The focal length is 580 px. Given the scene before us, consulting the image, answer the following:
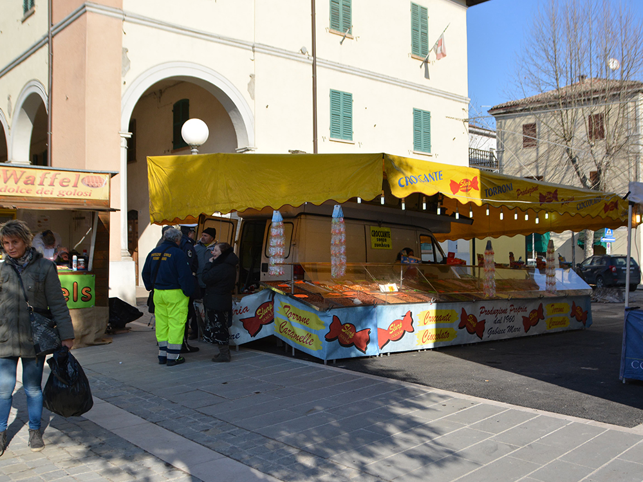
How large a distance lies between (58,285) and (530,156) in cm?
3024

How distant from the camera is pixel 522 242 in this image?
24373 mm

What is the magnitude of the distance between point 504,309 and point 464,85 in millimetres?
13219

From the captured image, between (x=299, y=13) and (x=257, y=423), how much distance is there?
46.9 ft

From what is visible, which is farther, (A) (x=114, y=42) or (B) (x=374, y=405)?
(A) (x=114, y=42)

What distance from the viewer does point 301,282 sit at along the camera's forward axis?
8273 mm

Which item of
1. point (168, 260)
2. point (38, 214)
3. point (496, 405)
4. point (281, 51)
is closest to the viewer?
point (496, 405)

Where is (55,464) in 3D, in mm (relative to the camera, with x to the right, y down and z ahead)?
(-1995, 1676, 4487)

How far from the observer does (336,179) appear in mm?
7620

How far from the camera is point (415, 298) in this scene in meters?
8.79

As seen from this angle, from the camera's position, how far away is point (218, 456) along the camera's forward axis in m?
4.50

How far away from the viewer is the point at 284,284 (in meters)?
8.39

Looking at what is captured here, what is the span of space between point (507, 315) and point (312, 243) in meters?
3.71

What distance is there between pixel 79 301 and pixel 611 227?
1046 cm

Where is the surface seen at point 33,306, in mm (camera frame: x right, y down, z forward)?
(-2280, 519, 4731)

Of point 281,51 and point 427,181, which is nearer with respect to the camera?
point 427,181

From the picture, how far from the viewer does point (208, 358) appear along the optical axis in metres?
8.37

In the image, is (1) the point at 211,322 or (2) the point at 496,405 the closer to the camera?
(2) the point at 496,405

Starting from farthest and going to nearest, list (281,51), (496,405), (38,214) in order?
(281,51) → (38,214) → (496,405)

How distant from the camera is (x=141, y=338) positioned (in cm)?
1038

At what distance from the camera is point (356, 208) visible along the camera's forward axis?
1046cm

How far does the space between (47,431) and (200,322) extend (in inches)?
183

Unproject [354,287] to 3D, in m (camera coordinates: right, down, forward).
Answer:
(0.48, 0.68, 8.51)
